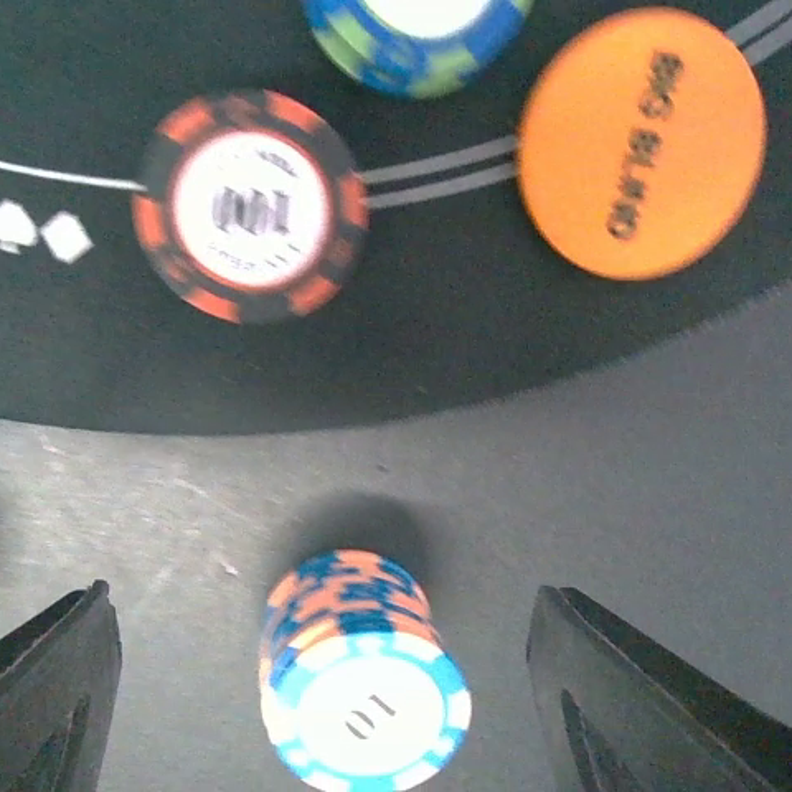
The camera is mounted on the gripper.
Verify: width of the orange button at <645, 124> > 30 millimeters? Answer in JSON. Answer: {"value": true}
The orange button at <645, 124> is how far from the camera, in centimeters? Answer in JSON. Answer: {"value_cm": 12.4}
